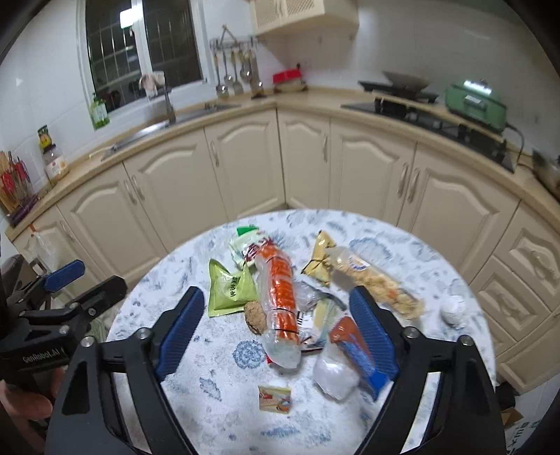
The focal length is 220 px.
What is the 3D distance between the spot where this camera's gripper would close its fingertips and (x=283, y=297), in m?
0.09

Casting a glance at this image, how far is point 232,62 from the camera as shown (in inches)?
49.39

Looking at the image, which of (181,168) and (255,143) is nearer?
(181,168)

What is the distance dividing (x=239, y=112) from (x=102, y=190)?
31.15 inches

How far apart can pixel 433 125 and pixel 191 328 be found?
0.87m

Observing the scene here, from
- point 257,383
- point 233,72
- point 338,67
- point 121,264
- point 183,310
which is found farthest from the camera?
point 233,72

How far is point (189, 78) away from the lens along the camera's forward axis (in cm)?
123.1

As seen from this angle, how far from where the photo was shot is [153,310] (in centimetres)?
27.1

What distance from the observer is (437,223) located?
0.61 meters

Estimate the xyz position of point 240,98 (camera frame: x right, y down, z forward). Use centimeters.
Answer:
(-24.5, -93.1, 132.2)

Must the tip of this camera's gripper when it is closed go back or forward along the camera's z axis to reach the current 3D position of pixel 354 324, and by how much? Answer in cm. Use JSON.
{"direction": "forward", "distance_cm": 3.8}

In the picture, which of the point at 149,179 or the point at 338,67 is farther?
the point at 338,67

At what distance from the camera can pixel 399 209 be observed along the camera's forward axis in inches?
29.35

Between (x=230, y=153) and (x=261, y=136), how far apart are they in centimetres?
20.7

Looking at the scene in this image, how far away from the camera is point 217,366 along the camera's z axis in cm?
20.9

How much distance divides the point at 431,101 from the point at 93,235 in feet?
5.51

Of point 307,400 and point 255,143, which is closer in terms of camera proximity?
point 307,400

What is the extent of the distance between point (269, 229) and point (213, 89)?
4.832ft

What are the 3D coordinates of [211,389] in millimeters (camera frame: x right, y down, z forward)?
(-72, 181, 188)

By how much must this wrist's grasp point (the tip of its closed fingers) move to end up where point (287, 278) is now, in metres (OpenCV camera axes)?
(0.014, 0.019, 0.113)

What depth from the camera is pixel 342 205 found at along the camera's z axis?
3.409 feet

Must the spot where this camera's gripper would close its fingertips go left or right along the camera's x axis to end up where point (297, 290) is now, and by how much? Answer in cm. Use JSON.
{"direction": "right", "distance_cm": 2.4}

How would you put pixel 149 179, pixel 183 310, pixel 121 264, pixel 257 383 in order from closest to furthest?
pixel 183 310 < pixel 257 383 < pixel 149 179 < pixel 121 264

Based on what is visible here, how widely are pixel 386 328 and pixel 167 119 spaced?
5.032ft

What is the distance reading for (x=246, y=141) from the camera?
1.10 metres

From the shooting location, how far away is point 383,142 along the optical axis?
67.0 cm

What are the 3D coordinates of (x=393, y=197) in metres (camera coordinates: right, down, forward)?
(0.464, -0.124, 0.746)
